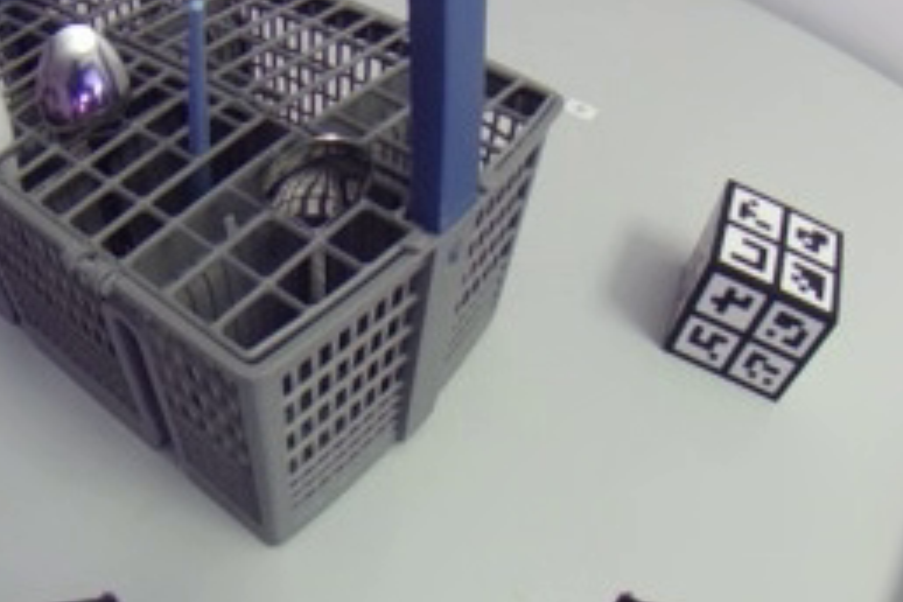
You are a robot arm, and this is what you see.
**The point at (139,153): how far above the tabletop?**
11.4 cm.

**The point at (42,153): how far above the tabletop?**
11.8 cm.

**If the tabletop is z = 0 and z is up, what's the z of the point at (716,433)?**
0.0 cm.

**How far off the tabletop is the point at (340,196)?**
12.0 cm.

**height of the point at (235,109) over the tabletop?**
11.9 cm.

